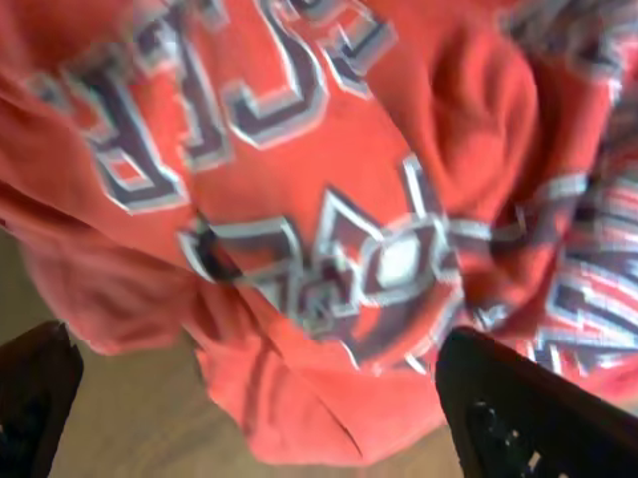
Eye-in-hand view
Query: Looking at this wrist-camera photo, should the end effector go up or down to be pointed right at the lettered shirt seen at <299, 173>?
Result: up
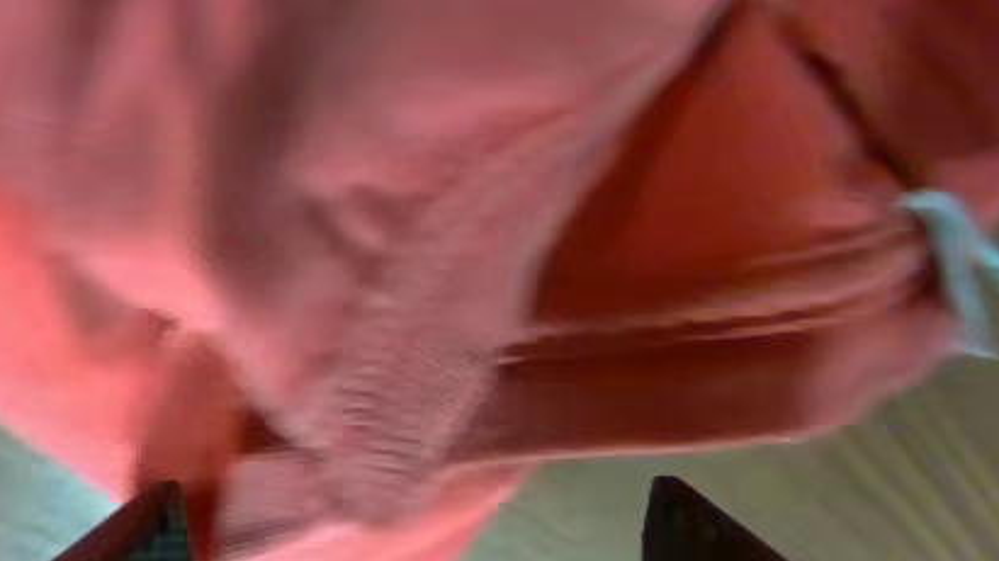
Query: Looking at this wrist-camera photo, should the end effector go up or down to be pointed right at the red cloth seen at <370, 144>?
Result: up
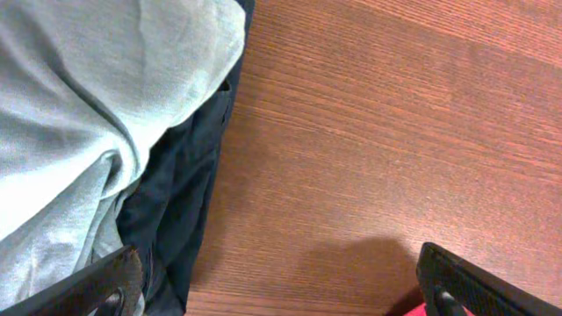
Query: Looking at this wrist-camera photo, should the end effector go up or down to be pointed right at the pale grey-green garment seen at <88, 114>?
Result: up
